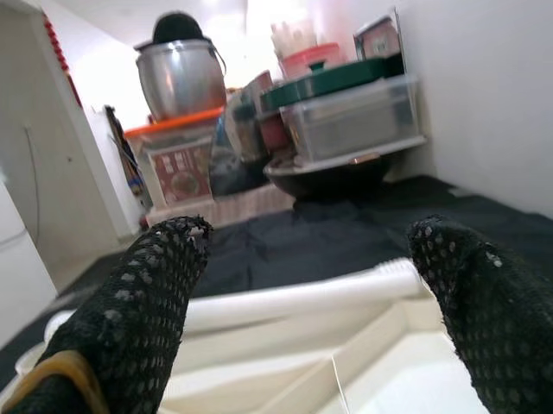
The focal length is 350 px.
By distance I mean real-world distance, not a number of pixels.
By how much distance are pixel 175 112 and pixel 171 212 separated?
0.336 m

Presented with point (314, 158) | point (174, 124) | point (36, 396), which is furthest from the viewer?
point (174, 124)

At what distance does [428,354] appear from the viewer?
0.966 feet

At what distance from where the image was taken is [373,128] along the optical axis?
2.464ft

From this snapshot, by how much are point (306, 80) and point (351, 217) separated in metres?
0.305

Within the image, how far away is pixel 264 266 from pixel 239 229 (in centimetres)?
22.3

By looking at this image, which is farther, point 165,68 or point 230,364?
point 165,68

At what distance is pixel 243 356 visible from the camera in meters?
0.342

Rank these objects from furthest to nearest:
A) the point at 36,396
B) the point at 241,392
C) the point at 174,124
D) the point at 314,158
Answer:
the point at 174,124, the point at 314,158, the point at 241,392, the point at 36,396

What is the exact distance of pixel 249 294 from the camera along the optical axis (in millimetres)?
369

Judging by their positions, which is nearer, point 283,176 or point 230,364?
point 230,364

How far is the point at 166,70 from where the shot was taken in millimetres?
1135

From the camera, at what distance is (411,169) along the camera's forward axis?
843mm

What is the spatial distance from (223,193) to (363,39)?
2.007ft

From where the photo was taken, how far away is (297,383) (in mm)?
279

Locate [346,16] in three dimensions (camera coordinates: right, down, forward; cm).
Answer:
(21.1, -56.7, 104.7)

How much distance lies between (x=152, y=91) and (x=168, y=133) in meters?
0.180

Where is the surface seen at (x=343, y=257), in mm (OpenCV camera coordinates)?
(101, 80, 522)

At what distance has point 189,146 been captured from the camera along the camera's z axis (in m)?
1.123

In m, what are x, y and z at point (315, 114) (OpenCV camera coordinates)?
(0.084, -0.189, 0.733)

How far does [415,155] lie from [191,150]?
67.7 centimetres

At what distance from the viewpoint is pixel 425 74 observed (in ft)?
2.312

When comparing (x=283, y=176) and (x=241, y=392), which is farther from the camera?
(x=283, y=176)
